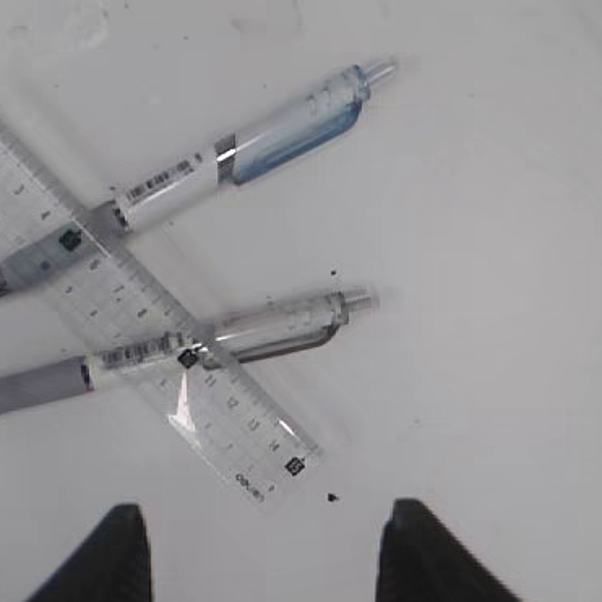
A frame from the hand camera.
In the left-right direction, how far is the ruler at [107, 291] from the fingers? left: 1.8 inches
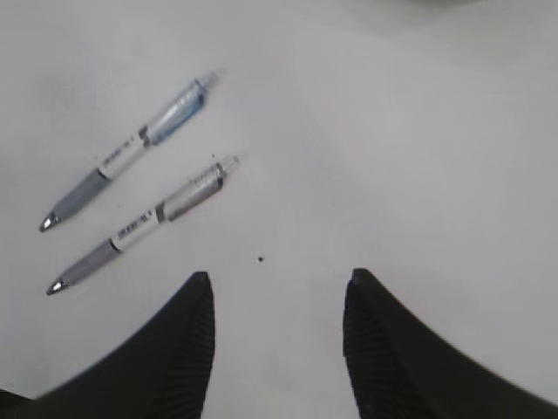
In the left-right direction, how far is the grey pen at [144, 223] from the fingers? left: 3.2 inches
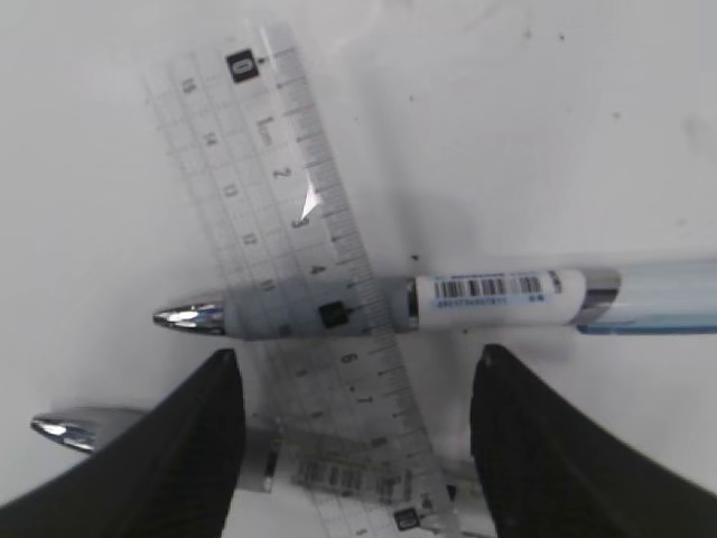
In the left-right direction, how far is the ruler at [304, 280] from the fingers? left: 0.4 inches
